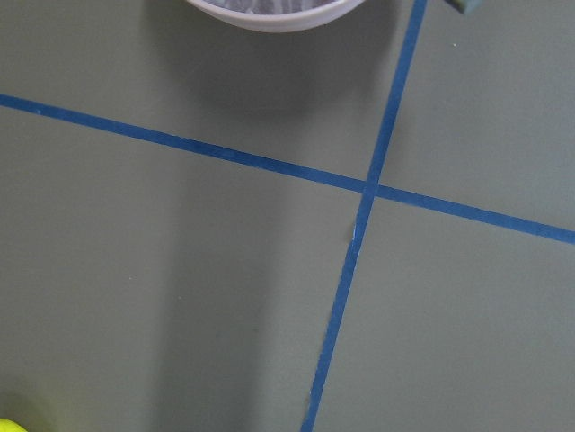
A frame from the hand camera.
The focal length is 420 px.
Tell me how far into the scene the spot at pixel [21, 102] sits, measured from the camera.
About 13.9 inches
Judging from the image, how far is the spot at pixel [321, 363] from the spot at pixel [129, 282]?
About 7.0 inches
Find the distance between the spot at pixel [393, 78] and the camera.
About 13.0 inches
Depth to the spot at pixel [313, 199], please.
About 13.5 inches
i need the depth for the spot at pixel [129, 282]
About 14.1 inches
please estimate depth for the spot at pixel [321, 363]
About 13.8 inches
